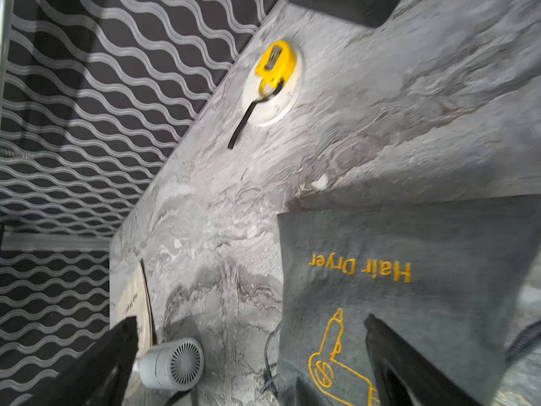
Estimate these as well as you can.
Q: How far would my fingertips travel in a straight line to get to the grey bag at (428, 266)?
A: Approximately 13.2 cm.
